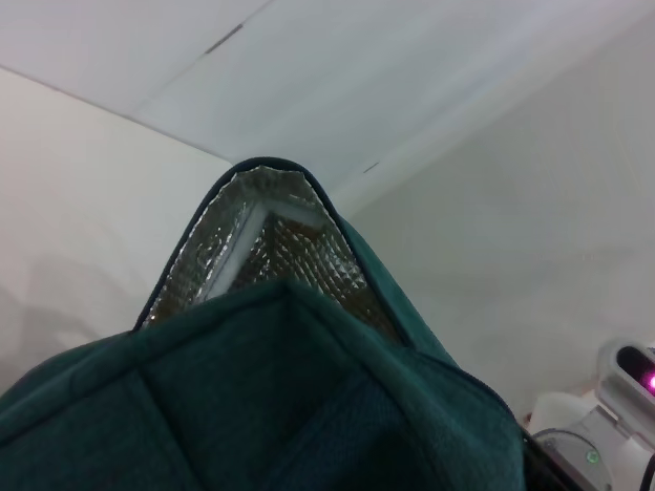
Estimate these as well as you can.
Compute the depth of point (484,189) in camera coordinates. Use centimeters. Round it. 141 centimeters
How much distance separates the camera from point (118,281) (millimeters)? 440 millimeters
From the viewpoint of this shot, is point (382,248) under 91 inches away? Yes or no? Yes
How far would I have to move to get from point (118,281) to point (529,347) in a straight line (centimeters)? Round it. 115 centimeters
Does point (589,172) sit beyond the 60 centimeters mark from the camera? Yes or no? Yes
